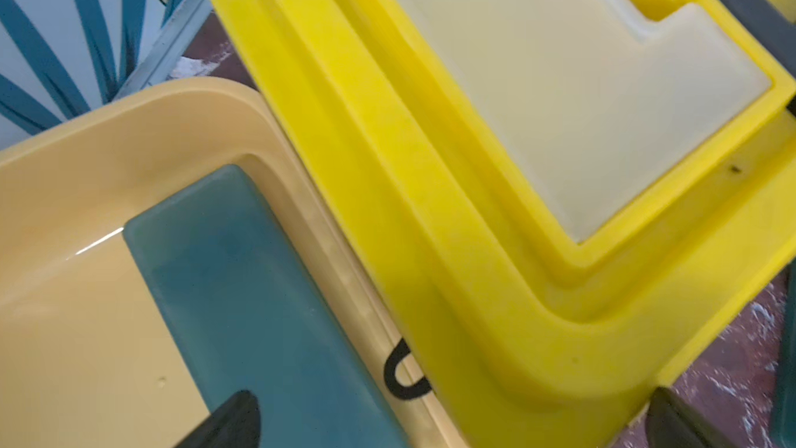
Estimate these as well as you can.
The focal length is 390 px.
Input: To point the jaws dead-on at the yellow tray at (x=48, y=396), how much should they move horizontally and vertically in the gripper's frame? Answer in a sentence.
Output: The gripper should go 21.5 cm to the left and 10.3 cm down.
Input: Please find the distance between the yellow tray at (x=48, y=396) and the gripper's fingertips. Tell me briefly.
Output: Around 25.1 cm to the yellow tray at (x=48, y=396).
